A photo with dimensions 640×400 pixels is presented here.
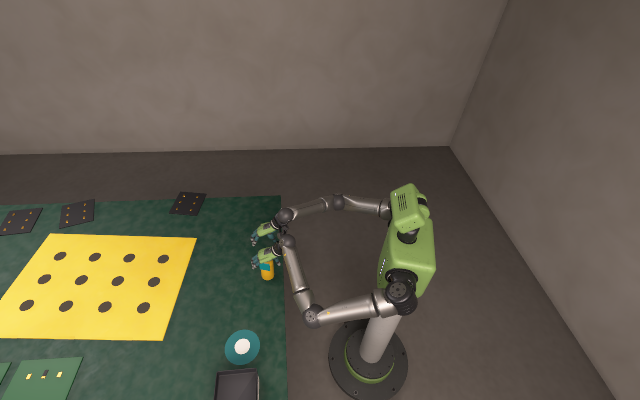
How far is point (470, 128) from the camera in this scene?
3.671 m

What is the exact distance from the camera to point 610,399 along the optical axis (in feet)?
7.049

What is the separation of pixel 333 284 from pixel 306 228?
62.8 centimetres

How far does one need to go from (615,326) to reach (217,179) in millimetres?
3469

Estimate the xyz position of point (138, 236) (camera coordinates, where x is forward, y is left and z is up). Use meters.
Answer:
(1.905, 1.064, -0.214)

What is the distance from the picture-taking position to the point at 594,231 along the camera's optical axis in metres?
2.255

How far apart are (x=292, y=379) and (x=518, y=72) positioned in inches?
123.21

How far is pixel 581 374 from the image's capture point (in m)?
2.251

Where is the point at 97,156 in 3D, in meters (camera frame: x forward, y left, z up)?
(3.616, 2.475, 0.484)

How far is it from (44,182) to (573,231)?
15.632 ft

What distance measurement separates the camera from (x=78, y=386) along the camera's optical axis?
135.5 cm

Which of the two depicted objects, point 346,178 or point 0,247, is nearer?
point 0,247

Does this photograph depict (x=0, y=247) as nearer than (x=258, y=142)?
Yes

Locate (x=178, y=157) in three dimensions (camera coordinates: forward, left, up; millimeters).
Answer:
(3683, 1603, 481)

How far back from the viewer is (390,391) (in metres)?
2.068

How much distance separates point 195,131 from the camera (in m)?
3.607

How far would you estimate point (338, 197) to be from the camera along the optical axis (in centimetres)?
168.1

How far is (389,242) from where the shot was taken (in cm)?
130.2

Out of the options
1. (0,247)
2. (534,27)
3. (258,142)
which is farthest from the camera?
(258,142)

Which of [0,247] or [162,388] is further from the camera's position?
[0,247]

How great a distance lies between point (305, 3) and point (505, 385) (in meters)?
3.325

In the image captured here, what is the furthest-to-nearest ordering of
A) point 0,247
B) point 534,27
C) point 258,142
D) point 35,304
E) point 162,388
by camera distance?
point 258,142, point 534,27, point 0,247, point 35,304, point 162,388

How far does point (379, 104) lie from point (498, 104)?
117.7 centimetres
